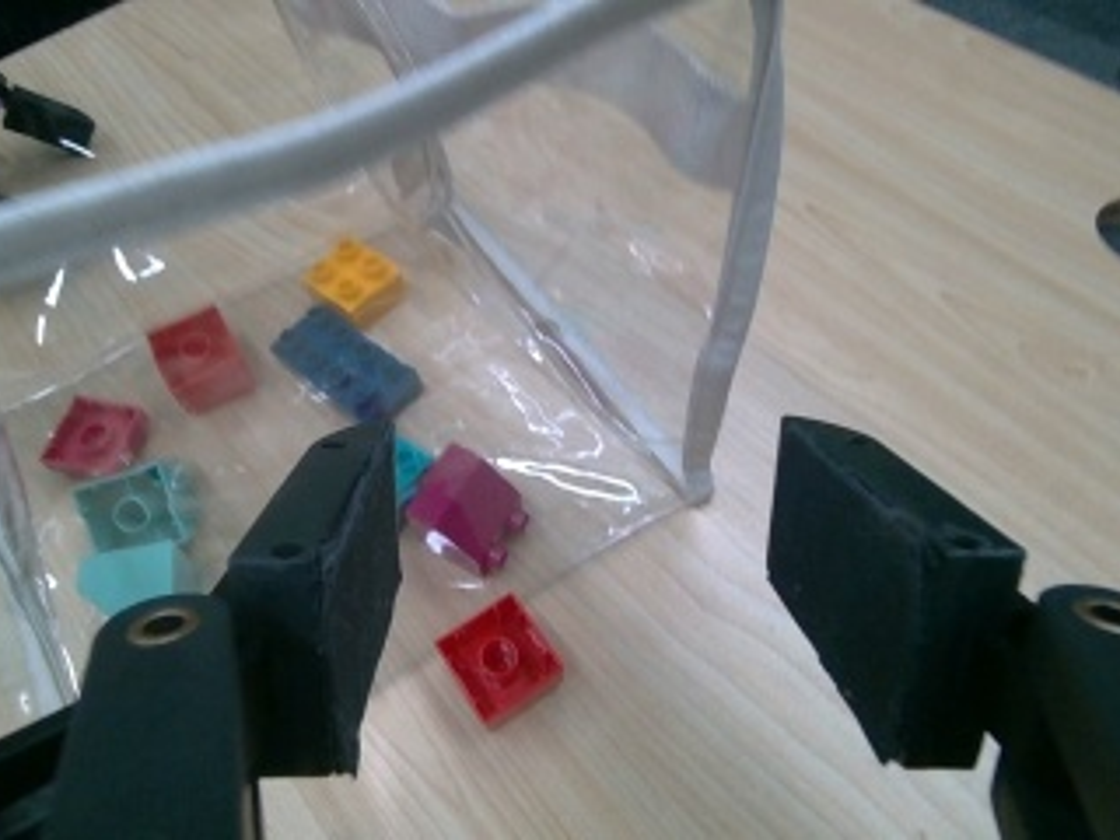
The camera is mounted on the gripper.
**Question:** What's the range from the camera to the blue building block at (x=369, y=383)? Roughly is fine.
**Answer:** 32 centimeters

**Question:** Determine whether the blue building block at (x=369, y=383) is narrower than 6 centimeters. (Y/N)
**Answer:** Y

